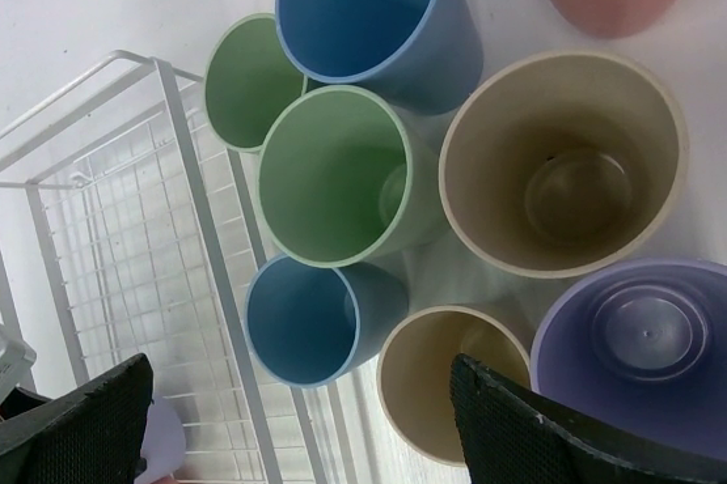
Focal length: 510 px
1. right or left: gripper position relative to the green cup at <347, 177> in the photo?
Left
2. Considering only horizontal position, should the pink cup at <605, 7> be moved right or left to be centred in the frame?
Left
3. I need the image direction: is the pink cup at <605, 7> up or down from the green cup at <347, 177> in this shot?
Up
